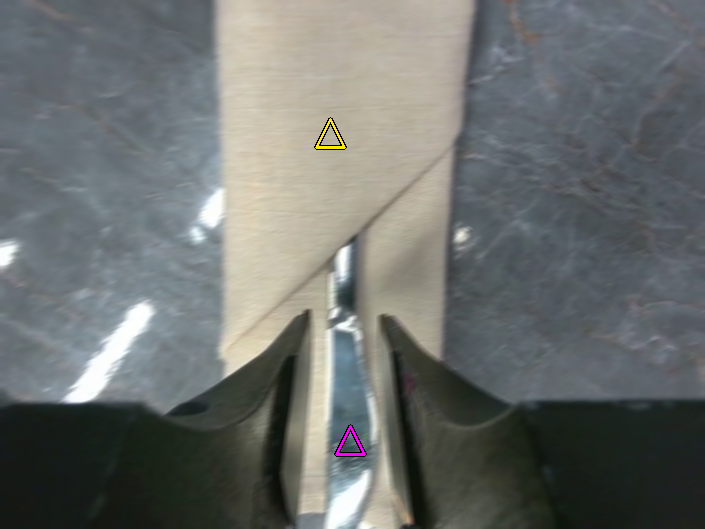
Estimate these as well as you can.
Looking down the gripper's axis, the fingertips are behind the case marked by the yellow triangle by 4.5 cm.
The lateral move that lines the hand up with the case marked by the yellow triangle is 0.4 cm to the left.
